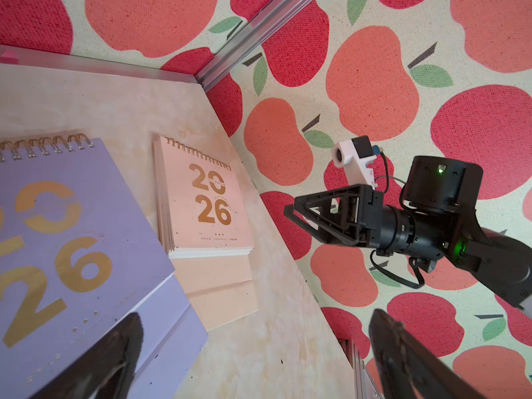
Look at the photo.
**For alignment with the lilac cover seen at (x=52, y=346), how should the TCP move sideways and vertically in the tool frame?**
12.0 centimetres left and 4.9 centimetres down

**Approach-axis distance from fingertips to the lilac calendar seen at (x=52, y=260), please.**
Approximately 5.2 centimetres

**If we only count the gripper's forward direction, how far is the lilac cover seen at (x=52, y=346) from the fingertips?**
Approximately 1.9 centimetres

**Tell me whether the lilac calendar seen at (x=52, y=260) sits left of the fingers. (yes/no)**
Yes

